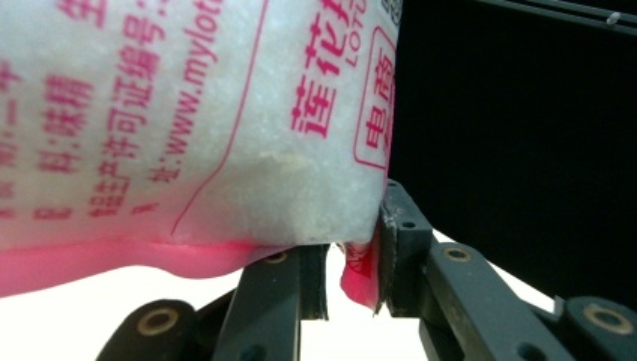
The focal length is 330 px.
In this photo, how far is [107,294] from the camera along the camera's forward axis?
0.162m

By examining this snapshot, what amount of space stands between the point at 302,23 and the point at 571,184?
32.7 centimetres

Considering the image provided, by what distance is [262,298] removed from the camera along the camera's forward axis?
6.0cm

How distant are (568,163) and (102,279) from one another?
359mm

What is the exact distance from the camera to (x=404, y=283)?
78 millimetres

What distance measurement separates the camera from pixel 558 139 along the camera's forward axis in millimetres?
286

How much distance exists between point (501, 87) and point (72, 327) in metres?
0.353

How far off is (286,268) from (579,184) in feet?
1.049

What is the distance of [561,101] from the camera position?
0.281 meters

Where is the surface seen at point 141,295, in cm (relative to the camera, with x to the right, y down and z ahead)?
(-9.1, 5.9, 16.8)

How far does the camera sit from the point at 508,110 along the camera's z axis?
0.301 m

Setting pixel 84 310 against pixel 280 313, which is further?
pixel 84 310

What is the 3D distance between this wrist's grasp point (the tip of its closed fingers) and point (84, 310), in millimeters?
134

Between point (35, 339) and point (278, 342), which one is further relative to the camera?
point (35, 339)

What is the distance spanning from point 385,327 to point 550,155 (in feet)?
0.723

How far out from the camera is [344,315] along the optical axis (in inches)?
7.93

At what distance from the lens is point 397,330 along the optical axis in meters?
0.205

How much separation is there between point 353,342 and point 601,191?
254 mm

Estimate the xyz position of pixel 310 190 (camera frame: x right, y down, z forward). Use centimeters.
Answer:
(-0.2, 0.2, 6.8)

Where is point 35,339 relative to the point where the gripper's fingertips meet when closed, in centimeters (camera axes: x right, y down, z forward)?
(-12.5, 5.7, 1.9)

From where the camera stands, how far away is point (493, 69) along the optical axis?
0.302m

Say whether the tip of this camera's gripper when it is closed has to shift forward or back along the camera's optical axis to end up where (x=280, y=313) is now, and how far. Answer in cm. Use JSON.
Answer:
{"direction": "back", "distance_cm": 5.7}

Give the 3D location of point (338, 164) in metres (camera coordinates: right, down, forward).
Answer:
(0.004, -0.003, 0.068)
